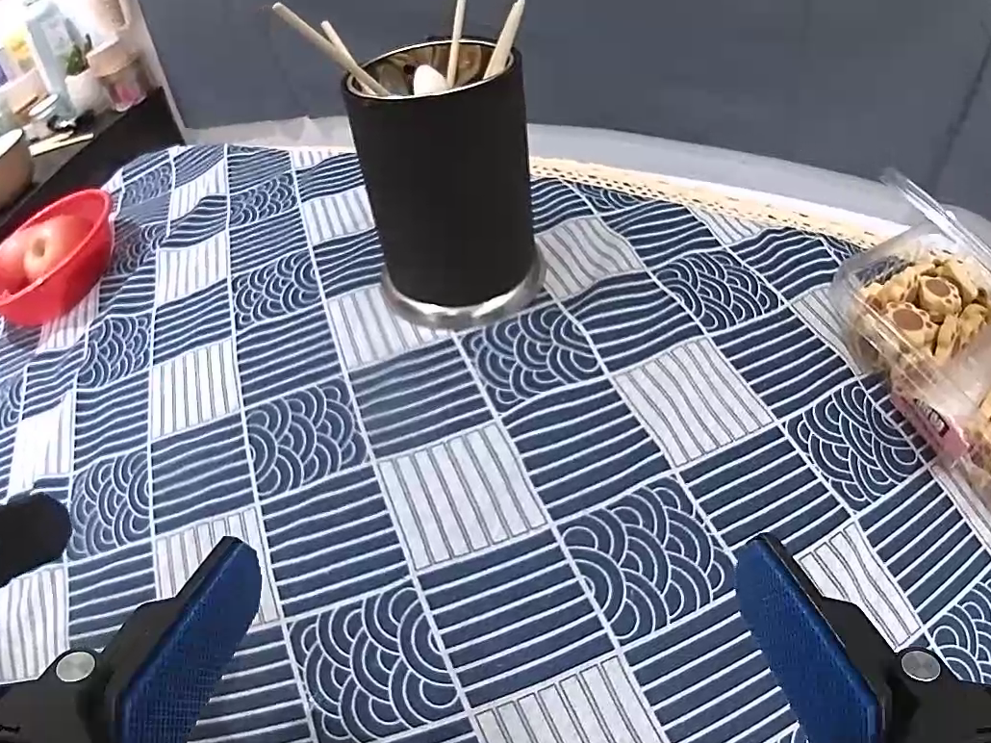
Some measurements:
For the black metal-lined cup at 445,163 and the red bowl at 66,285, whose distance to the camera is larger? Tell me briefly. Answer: My answer is the red bowl.
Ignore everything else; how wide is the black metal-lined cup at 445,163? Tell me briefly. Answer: About 9.8 centimetres, judging by the image.
